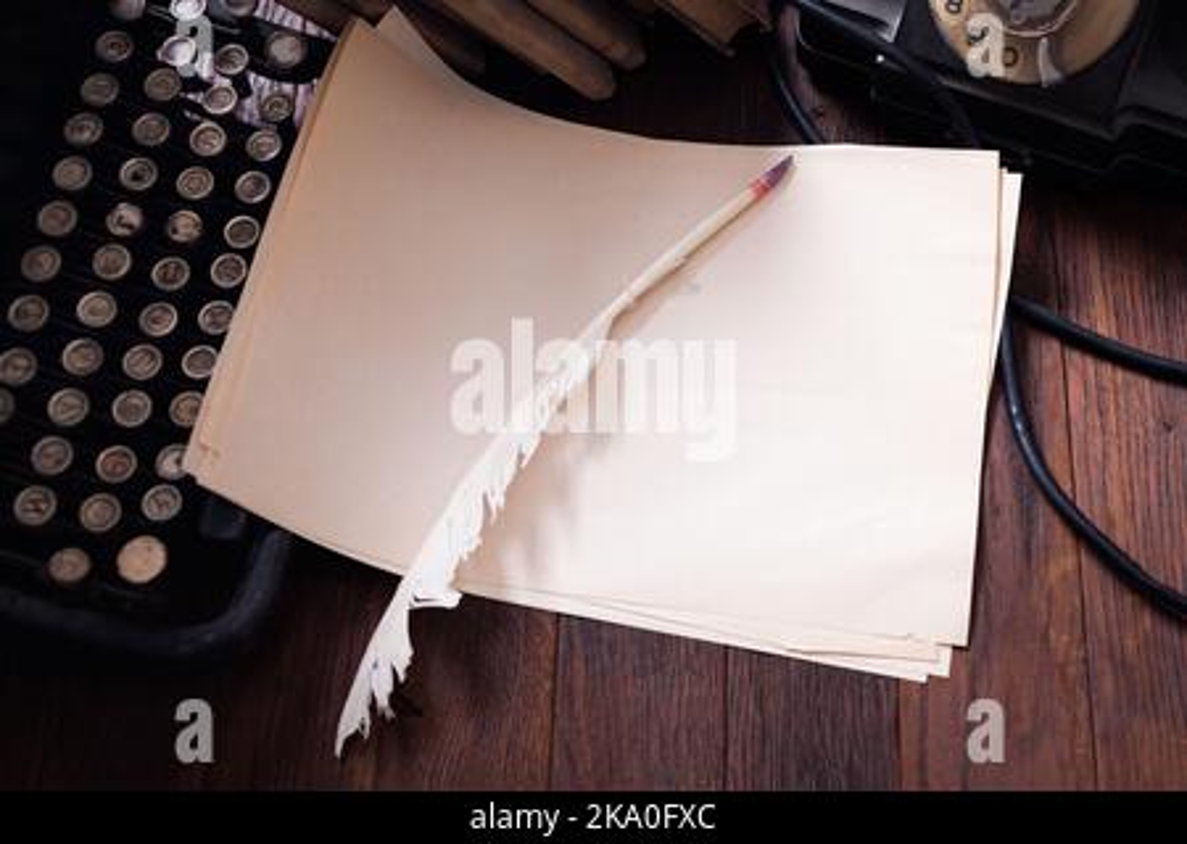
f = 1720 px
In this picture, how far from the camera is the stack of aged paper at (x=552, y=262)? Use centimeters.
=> Close to 68.8 cm.
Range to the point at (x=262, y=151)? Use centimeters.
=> About 69.2 cm.
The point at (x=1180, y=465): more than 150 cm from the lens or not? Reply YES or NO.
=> NO
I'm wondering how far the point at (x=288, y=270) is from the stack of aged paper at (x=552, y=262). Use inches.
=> About 4.1 in.
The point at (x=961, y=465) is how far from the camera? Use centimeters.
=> Estimated at 64.5 cm.
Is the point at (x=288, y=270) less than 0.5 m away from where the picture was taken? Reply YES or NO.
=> NO
